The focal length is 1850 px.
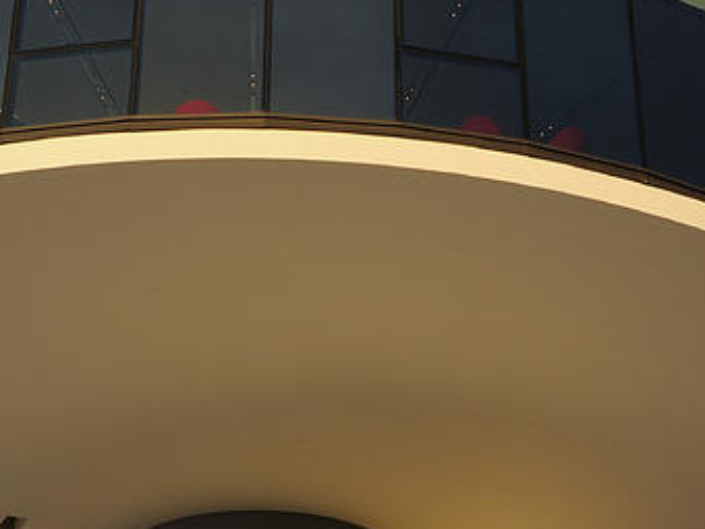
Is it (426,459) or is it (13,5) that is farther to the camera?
(426,459)

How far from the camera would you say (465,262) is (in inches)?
596

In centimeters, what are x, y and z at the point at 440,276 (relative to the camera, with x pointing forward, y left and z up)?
(1531, -73, -10)

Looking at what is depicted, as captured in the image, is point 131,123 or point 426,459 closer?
point 131,123

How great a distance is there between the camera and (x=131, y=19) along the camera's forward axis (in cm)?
1498

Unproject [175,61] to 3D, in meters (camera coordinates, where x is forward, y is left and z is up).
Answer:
(14.70, 1.40, 1.60)

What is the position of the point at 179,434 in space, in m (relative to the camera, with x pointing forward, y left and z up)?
(17.67, 1.66, -1.63)

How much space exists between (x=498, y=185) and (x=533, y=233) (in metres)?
0.74

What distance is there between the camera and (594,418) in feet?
57.5

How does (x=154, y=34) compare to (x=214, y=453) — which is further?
(x=214, y=453)

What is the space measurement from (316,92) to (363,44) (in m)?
0.69

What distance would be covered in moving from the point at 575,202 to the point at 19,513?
300 inches

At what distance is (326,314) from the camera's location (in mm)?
15850

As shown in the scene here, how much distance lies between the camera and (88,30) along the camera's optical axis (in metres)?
15.0

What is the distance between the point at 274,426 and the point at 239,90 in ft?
14.0

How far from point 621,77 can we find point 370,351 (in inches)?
127

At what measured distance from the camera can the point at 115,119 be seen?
14.1 m

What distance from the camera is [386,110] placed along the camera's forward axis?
14472mm

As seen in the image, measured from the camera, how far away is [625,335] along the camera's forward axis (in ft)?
53.0

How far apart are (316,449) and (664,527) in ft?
13.5

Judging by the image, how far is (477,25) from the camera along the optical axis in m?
15.3
